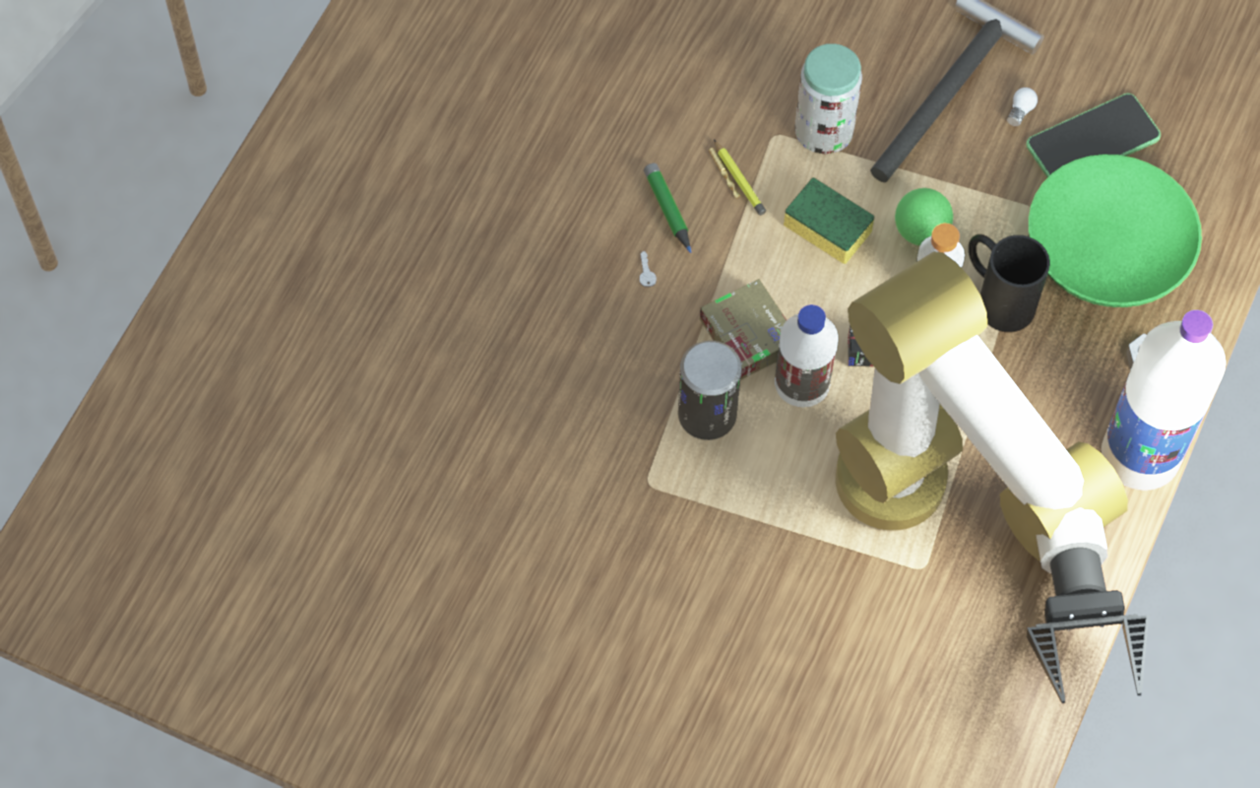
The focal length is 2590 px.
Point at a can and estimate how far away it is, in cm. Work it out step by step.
Location: (709, 390)
Edge pixels: (680, 389), (739, 392)
Apparent size = √((739 − 680)² + (392 − 389)²) = 59 px
True size ≈ 6.4 cm
Depth = focal length × true size / apparent size = 2590 × 6.4 / 59 = 280.9 cm
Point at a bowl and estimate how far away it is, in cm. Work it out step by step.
Location: (1115, 230)
Edge pixels: (1081, 159), (1151, 301)
Apparent size = √((1151 − 1081)² + (301 − 159)²) = 158 px
True size ≈ 18.7 cm
Depth = focal length × true size / apparent size = 2590 × 18.7 / 158 = 306.5 cm
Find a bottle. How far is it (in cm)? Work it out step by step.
Location: (805, 358)
Edge pixels: (778, 351), (834, 360)
Apparent size = √((834 − 778)² + (360 − 351)²) = 57 px
True size ≈ 6.1 cm
Depth = focal length × true size / apparent size = 2590 × 6.1 / 57 = 277.2 cm
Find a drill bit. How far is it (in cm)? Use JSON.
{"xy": [724, 171], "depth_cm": 302.8}
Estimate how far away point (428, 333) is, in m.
2.938
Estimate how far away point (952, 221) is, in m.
2.959
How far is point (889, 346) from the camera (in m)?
2.497
